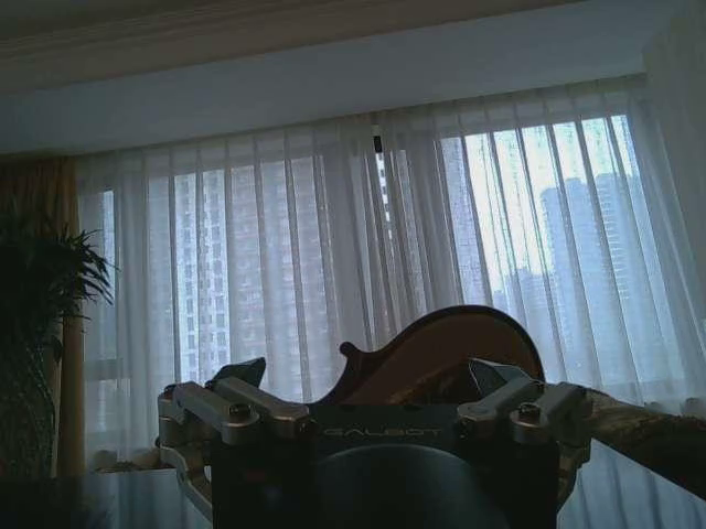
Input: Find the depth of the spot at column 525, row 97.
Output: 2.698 meters
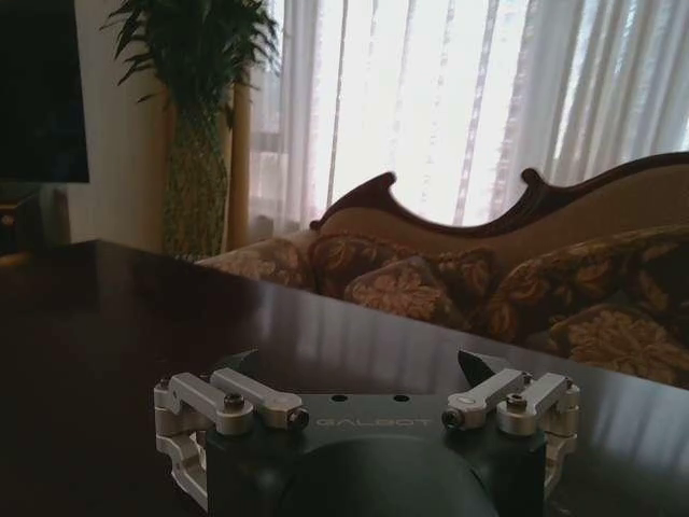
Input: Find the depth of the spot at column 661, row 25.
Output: 1.799 meters
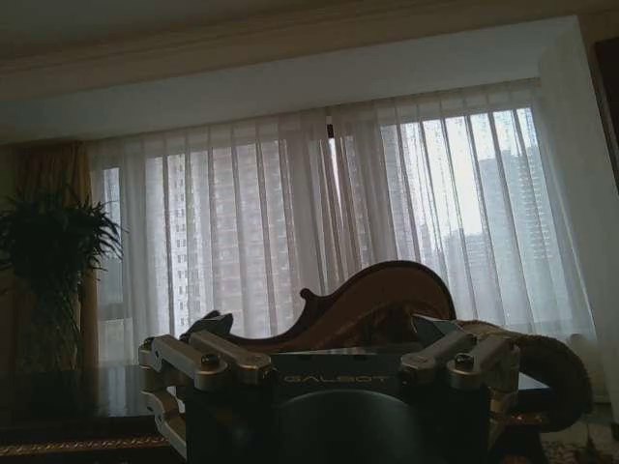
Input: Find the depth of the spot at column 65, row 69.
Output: 2.207 meters
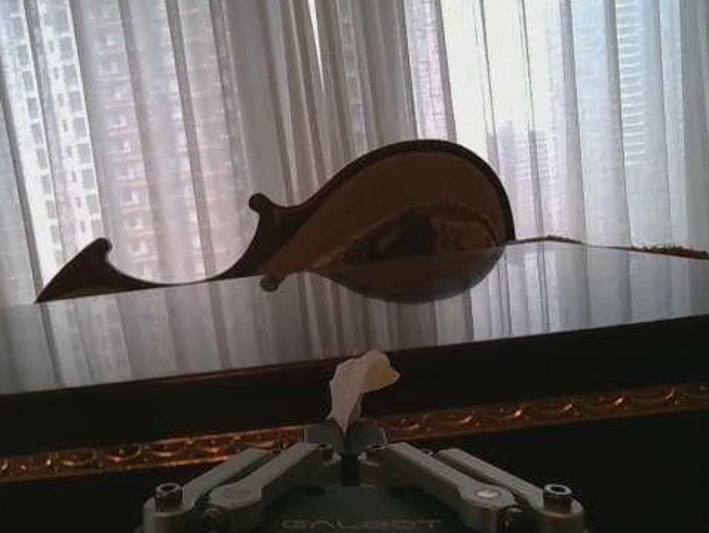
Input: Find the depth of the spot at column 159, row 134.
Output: 2.465 meters
